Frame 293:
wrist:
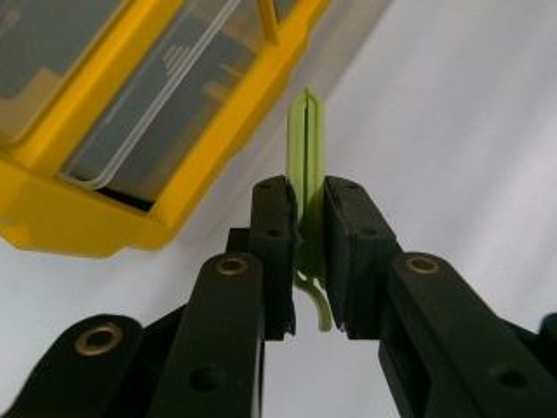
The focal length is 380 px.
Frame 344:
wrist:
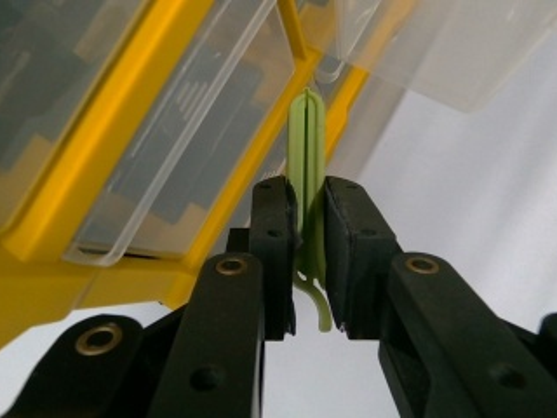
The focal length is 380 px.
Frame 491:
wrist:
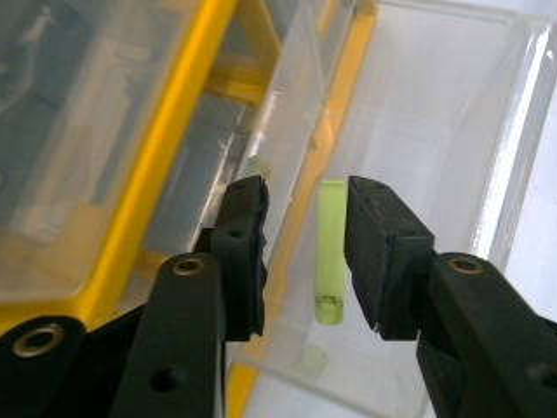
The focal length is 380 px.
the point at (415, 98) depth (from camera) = 31 cm.
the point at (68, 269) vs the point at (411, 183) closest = The point at (68, 269).
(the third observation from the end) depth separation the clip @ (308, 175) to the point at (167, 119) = 8 cm.
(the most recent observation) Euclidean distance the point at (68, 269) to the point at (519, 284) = 29 cm.
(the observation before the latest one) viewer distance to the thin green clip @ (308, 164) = 10 cm.
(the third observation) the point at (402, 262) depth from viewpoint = 8 cm.
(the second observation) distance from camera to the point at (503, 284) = 26 cm.
